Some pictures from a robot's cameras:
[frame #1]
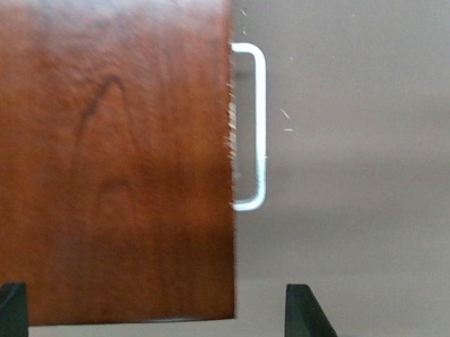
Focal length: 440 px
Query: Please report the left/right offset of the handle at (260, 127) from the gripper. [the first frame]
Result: 11.0 centimetres right.
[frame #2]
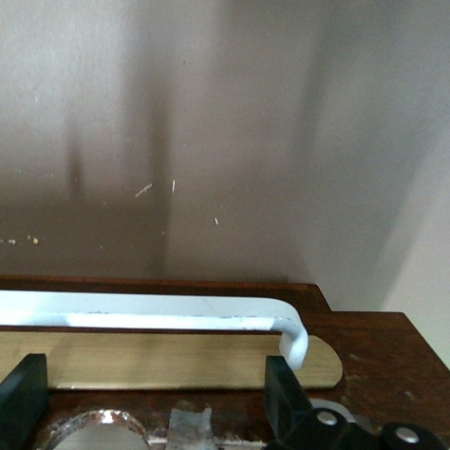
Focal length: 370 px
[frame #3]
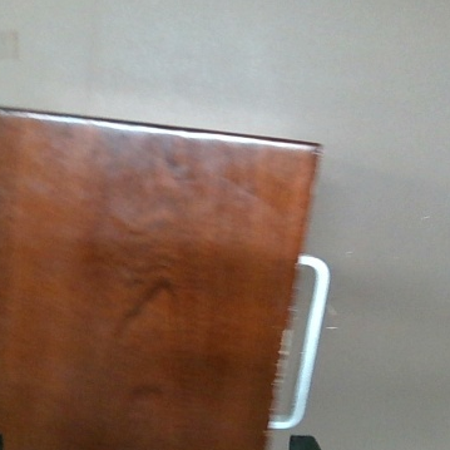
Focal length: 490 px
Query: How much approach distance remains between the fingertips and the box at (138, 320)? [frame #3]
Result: Approximately 21.5 centimetres.
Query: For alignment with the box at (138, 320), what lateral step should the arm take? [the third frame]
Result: 2.1 centimetres left.
